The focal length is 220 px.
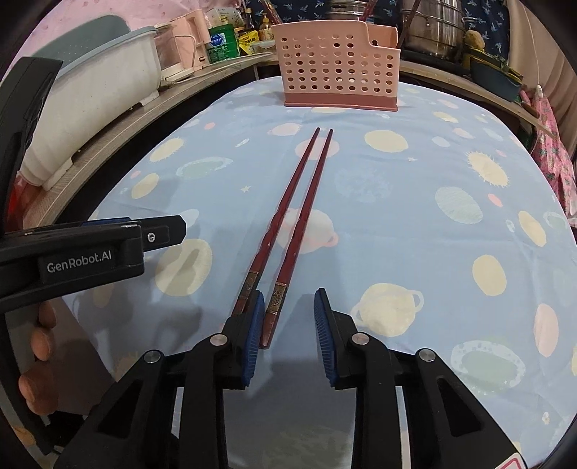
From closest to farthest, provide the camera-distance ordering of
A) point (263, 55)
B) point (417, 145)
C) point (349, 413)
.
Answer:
1. point (349, 413)
2. point (417, 145)
3. point (263, 55)

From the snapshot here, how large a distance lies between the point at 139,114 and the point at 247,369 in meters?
0.458

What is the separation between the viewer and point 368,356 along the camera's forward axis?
0.213 ft

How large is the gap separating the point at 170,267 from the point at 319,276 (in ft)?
0.376

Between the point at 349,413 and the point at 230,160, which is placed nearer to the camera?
the point at 349,413

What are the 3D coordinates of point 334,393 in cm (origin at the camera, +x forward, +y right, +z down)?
(9.5, 2.3, 7.8)

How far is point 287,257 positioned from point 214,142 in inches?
8.49

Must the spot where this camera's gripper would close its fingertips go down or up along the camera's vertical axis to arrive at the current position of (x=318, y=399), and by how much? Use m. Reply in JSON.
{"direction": "down", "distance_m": 0.045}

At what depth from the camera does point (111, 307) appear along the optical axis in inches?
5.51

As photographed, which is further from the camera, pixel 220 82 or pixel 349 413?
pixel 220 82

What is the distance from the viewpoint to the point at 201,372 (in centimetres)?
5.8

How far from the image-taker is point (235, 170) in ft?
0.722

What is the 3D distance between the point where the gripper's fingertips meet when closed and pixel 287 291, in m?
0.008

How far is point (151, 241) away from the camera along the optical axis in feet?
0.330

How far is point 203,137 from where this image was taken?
0.291 metres

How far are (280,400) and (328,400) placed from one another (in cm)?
2.5

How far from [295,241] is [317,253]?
18mm

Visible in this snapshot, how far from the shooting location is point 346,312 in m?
0.121

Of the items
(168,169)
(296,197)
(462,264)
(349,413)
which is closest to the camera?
(349,413)

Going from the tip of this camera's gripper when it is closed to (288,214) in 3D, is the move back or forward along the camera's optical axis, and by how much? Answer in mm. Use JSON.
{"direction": "forward", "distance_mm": 42}

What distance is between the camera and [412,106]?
287mm

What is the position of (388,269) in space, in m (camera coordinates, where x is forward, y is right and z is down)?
(0.133, 0.063, 0.017)

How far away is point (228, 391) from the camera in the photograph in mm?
101

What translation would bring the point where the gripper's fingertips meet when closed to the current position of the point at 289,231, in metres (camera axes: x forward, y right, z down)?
(0.032, -0.001, -0.044)

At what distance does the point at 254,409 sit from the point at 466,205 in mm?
223

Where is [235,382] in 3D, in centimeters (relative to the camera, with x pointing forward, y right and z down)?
(6.3, -1.8, 4.7)

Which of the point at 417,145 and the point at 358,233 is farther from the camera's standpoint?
the point at 417,145
